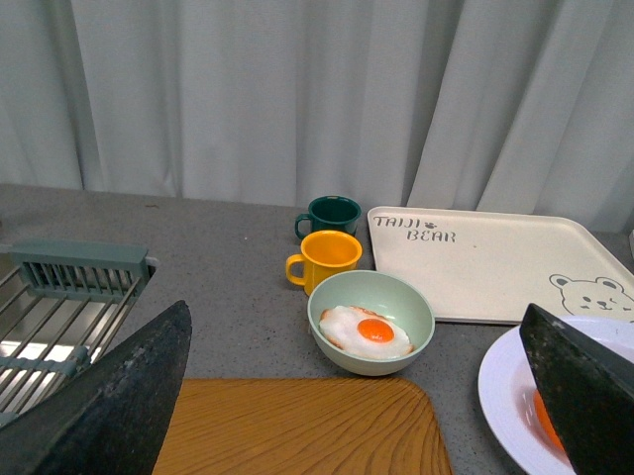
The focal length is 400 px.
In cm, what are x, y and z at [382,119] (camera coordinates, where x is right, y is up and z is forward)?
(10.4, 19.4, 61.6)

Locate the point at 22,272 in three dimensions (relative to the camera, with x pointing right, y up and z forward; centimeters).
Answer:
(-44.3, -4.4, 59.0)

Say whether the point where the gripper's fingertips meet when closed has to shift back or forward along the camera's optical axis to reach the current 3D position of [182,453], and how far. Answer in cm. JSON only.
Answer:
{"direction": "forward", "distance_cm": 22.4}

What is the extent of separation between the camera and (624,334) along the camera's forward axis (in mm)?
446

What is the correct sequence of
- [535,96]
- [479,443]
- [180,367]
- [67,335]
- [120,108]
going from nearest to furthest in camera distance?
[180,367], [479,443], [67,335], [535,96], [120,108]

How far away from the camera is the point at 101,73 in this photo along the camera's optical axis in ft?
1.961

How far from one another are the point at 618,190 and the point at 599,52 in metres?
0.238

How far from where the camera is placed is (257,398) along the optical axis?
0.373m

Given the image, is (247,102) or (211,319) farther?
(247,102)

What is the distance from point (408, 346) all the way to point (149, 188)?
1.795 feet

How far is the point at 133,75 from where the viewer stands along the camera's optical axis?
0.606 meters

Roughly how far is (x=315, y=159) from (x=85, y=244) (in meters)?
0.384

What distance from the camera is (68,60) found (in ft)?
2.040

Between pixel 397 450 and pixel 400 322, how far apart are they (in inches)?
5.85

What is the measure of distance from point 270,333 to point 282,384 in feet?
0.265

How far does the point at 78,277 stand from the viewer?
596mm

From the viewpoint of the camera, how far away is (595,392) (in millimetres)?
75

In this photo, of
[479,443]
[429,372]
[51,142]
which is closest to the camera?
[479,443]

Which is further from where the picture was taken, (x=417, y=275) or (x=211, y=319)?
(x=417, y=275)

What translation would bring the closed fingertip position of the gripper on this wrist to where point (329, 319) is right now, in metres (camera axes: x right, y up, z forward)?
(0.004, -0.067, 0.344)

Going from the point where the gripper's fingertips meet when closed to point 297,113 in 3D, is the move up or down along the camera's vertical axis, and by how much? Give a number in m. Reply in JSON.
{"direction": "up", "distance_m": 0.226}

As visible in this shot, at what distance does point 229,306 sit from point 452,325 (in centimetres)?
28.1

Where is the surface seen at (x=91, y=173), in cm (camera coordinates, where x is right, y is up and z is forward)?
(-42.0, 13.0, 73.4)

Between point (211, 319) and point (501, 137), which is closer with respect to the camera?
point (211, 319)

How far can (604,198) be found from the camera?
2.204 feet

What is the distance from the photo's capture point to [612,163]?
0.634 m

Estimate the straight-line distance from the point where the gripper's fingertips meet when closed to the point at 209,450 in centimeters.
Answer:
29.2
